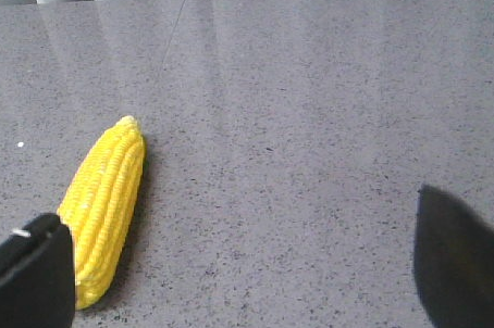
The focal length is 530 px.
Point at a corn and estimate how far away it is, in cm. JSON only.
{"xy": [96, 209], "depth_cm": 35.3}
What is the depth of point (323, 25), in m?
0.652
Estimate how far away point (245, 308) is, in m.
0.335
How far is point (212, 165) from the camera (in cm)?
45.2
